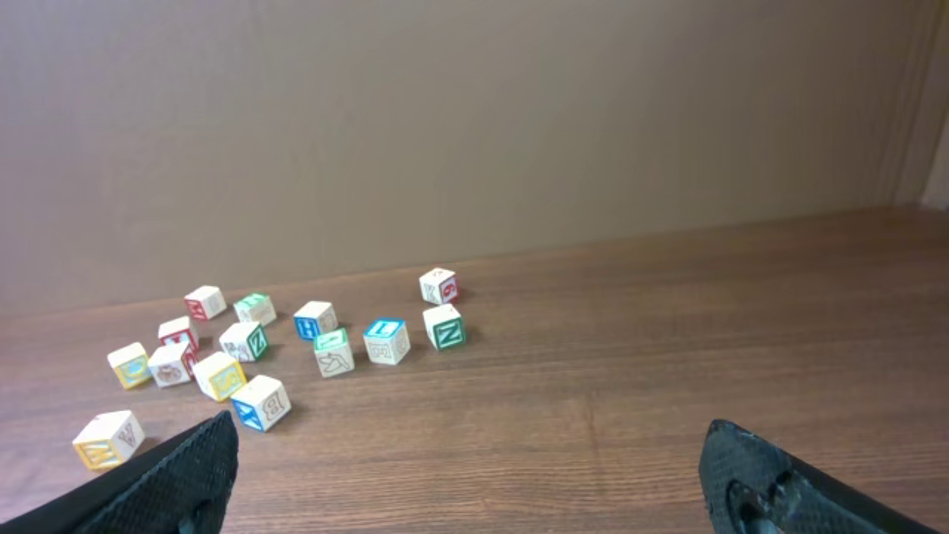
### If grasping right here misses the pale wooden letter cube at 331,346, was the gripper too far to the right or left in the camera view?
right

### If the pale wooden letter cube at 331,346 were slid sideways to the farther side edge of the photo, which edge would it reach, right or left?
right

